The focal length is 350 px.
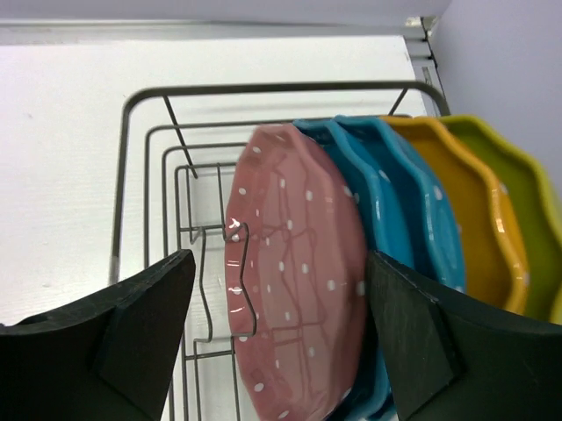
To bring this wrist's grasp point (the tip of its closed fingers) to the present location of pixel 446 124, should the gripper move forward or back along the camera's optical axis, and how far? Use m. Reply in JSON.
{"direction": "forward", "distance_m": 0.062}

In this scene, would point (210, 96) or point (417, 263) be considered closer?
point (417, 263)

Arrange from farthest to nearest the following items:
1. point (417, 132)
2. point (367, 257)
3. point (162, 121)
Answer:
point (162, 121), point (417, 132), point (367, 257)

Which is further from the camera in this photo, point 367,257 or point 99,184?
point 99,184

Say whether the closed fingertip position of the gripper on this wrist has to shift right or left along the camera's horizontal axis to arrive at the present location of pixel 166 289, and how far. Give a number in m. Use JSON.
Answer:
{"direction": "left", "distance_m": 0.036}

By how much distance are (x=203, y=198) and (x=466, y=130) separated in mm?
235

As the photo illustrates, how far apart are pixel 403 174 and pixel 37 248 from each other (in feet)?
1.05

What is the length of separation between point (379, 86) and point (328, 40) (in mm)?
192

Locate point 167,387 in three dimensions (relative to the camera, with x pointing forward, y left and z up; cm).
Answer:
(11.5, 3.7, -6.0)

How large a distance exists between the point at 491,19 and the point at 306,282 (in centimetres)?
40.4

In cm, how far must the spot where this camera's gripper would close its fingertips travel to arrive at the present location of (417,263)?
6.3

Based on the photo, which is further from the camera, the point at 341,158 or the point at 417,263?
the point at 341,158

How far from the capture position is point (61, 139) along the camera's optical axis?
1.134 feet

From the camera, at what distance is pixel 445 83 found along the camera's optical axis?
463 mm

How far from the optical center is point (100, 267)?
31.3 centimetres

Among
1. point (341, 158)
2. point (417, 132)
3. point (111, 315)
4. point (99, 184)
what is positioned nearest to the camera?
point (111, 315)

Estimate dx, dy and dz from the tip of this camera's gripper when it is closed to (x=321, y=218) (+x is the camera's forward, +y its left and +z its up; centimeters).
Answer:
(0.9, -2.0, 1.6)

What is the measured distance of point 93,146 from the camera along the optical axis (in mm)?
347

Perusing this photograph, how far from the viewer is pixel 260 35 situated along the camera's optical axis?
1.371 ft

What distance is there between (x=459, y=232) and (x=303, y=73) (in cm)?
29.2

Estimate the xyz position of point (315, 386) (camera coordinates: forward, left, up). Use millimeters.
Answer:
(162, -18, -84)

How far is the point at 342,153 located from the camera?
17.8 cm

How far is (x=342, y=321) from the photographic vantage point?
0.478 feet

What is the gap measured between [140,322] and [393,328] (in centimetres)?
7.5

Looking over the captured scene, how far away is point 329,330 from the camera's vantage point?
15.1 cm

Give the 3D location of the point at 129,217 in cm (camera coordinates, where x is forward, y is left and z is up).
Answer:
(33.0, 14.2, -0.9)

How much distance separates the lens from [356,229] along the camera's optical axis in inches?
6.09
